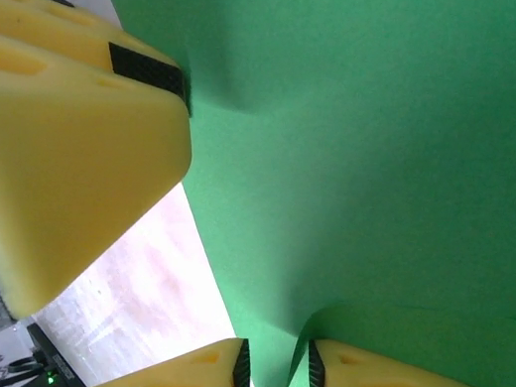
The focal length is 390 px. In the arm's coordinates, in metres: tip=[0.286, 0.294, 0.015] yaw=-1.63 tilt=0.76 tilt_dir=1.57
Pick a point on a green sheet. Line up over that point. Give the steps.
Green sheet: at (394, 118)
Where the gripper would land: (288, 351)
Gap right in the image ≈ 0.018 m
Gap up in the image ≈ 0.059 m
Image right, in the arm's axes = (cos(yaw), sin(yaw)) = (cos(-1.63), sin(-1.63)) = (-0.059, -0.998)
Image up, in the arm's axes = (-sin(yaw), cos(yaw)) = (0.998, -0.059)
Move = gap right * image right + gap up * image up = 0.018 * (-0.059, -0.998) + 0.059 * (0.998, -0.059) = (0.058, -0.021) m
Goal = tip + move = (0.286, 0.294) + (0.058, -0.021) = (0.344, 0.273) m
Length of the move = sqrt(0.058^2 + (-0.021)^2) = 0.062 m
Lined up already (within 0.02 m)? 0.062 >= 0.02, so no
